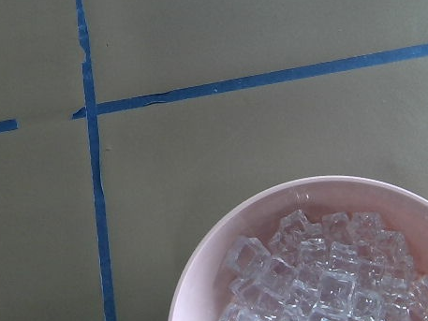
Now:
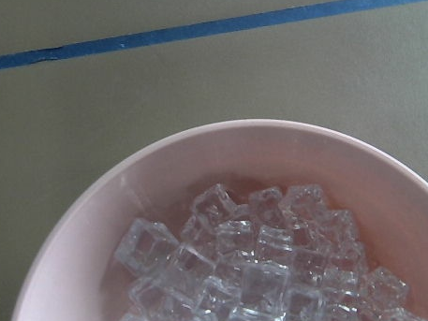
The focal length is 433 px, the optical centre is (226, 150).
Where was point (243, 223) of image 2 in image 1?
[318, 240]
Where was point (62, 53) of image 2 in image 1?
[168, 97]
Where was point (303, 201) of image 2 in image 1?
[366, 225]
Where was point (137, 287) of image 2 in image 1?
[239, 285]
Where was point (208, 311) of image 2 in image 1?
[294, 305]
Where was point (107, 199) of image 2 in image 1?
[226, 230]
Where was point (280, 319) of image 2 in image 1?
[349, 313]
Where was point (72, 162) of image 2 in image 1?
[180, 184]
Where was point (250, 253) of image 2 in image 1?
[324, 262]
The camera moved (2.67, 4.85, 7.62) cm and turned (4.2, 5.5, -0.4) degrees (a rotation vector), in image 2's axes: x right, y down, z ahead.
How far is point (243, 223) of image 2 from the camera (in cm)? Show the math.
Same point in image 1: (318, 240)
Lens distortion: small
Without the rotation = (318, 240) rotated by (-4.2, -5.5, 0.4) degrees = (276, 273)
Disparity in y = 273 - 223 = 50 px
Pixels from centre = 273 - 150 = 123 px
Depth = (focal length * move down - pixels from centre * move ahead) / disparity = (433 * 4.85 - 123 * 7.62) / 50 = (2100.05 - 937.26) / 50 = 1162.79 / 50 = 23.3 cm
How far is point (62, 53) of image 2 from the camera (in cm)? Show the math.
Same point in image 1: (168, 97)
Lens distortion: small
Without the rotation = (168, 97) rotated by (-4.2, -5.5, 0.4) degrees = (126, 128)
Disparity in y = 128 - 53 = 75 px
Pixels from centre = 128 - 150 = -22 px
Depth = (focal length * move down - pixels from centre * move ahead) / disparity = (433 * 4.85 - (-22) * 7.62) / 75 = (2100.05 - (-167.64)) / 75 = 2267.69 / 75 = 30.2 cm
